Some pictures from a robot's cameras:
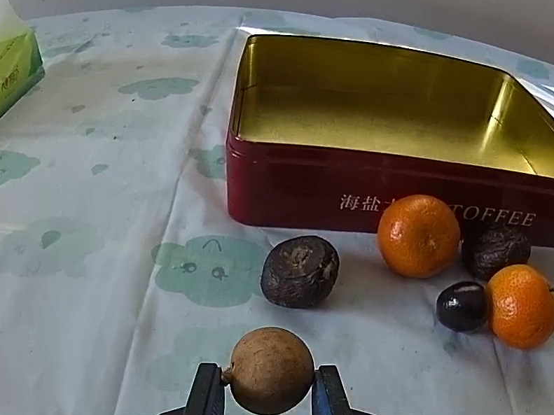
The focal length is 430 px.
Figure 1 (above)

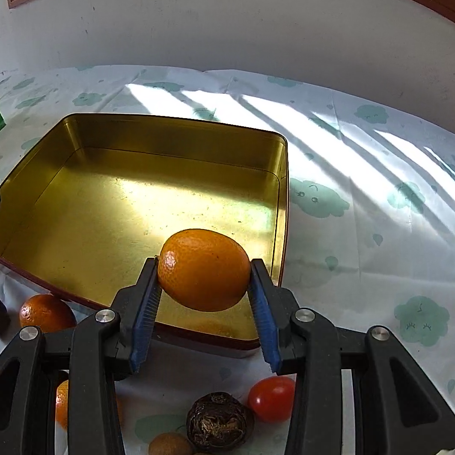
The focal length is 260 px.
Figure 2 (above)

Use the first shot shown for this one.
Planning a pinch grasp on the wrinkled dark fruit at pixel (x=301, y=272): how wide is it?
About 3.3 cm
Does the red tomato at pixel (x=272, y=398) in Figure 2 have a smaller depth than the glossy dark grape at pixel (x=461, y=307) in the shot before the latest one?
Yes
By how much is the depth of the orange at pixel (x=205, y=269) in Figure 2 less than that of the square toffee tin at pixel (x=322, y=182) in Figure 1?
11.1 cm
